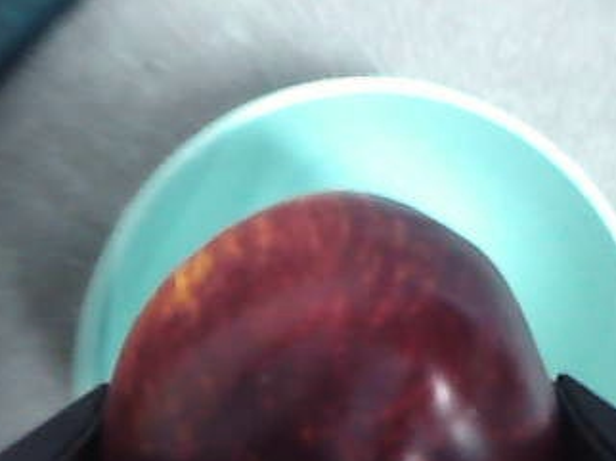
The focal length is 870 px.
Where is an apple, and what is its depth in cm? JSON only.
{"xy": [333, 452], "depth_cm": 9.1}
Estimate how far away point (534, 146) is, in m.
0.20
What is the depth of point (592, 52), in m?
0.26
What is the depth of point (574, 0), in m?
0.27
